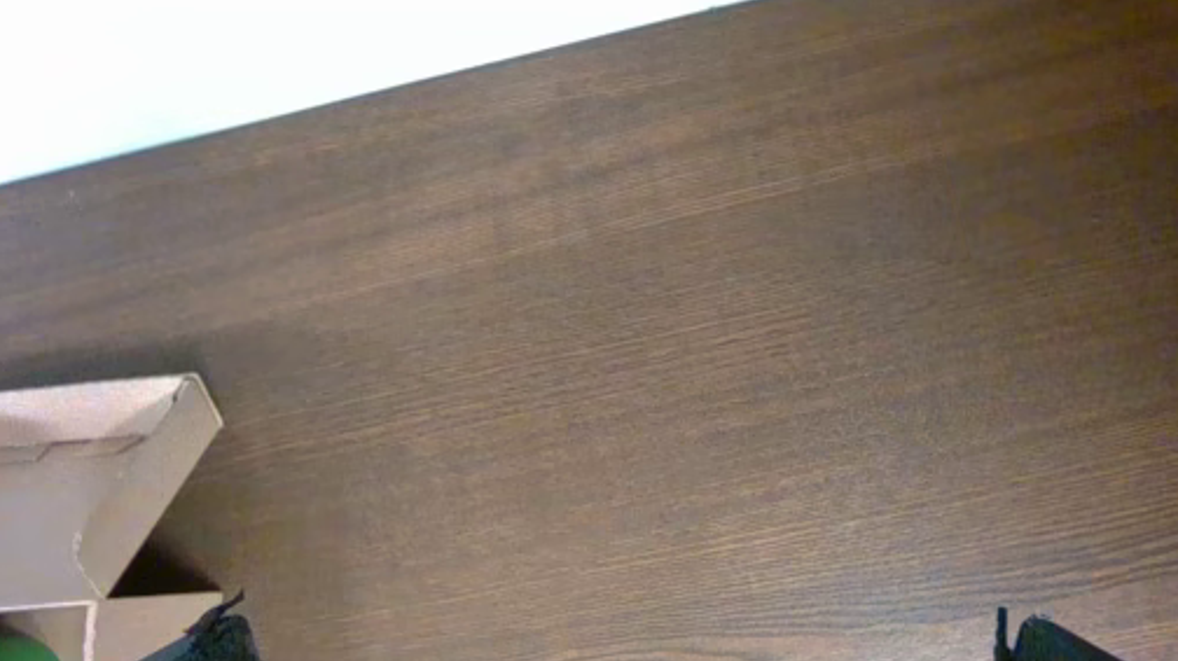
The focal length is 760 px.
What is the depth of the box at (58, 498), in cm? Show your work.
Real span ~ 16.5 cm
Endpoints: (58, 388), (58, 657)
Span in the image = 657 - 388 = 269 px
Distance = focal length * real span / span in the image = 760 * 16.5 / 269 = 46.6 cm
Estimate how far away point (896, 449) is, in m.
0.45
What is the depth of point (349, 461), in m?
0.47
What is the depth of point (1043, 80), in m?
0.49
